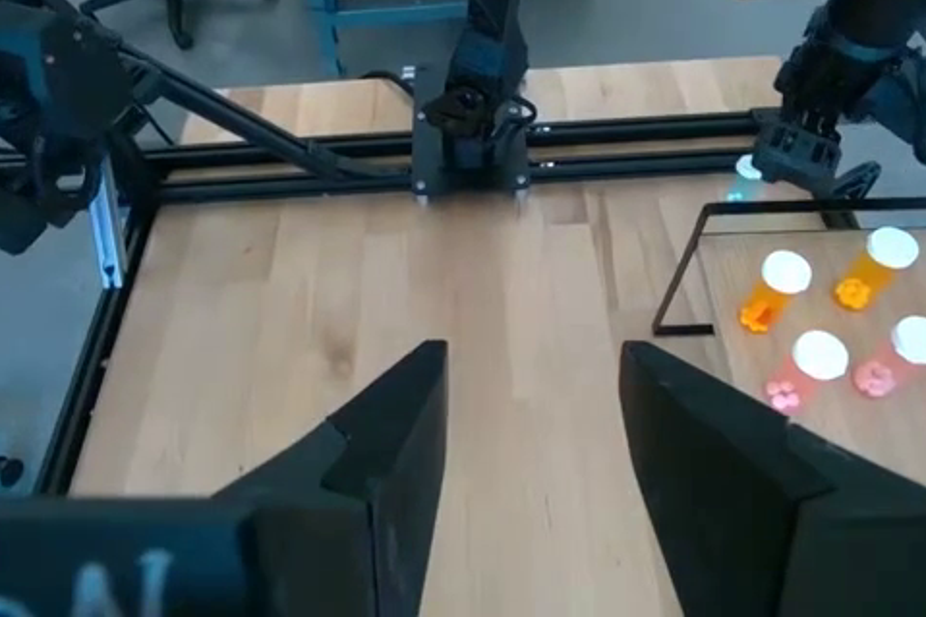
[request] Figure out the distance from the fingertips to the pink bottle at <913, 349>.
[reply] 32.6cm
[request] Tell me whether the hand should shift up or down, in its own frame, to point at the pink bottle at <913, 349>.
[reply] down
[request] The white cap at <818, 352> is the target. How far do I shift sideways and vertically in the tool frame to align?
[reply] right 18.0cm / down 10.9cm
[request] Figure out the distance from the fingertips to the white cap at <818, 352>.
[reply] 29.4cm
